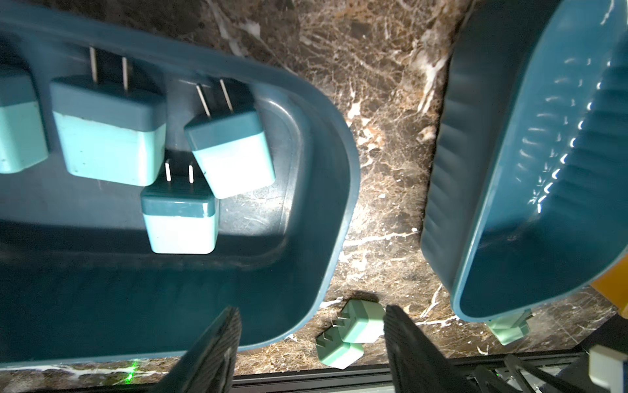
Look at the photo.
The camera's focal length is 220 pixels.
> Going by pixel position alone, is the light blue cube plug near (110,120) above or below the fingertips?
above
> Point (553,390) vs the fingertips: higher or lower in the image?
lower
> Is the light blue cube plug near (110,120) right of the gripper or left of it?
left
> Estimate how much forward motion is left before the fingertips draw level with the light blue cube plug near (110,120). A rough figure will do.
5 centimetres
